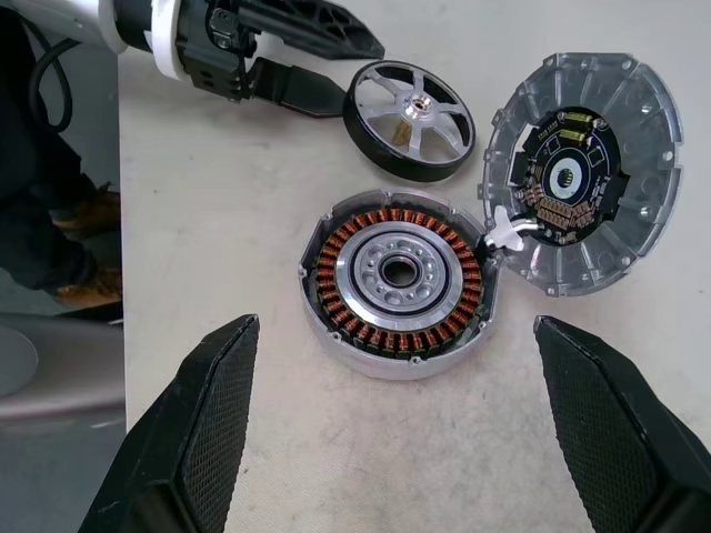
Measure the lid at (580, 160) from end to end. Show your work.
True size ≈ 8.5 cm
Endpoints: (576, 294), (584, 53)
Apparent size = sqrt((584 - 576)^2 + (294 - 53)^2) = 241 px
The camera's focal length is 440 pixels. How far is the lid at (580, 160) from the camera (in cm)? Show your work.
Distance from the camera = focal length * true size / apparent size = 440 * 8.5 / 241 = 15.5 cm
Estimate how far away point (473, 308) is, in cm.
19.6
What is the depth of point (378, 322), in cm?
18.8
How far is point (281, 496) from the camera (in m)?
0.17
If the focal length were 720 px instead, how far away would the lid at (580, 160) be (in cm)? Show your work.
Distance from the camera = focal length * true size / apparent size = 720 * 8.5 / 241 = 25.4 cm
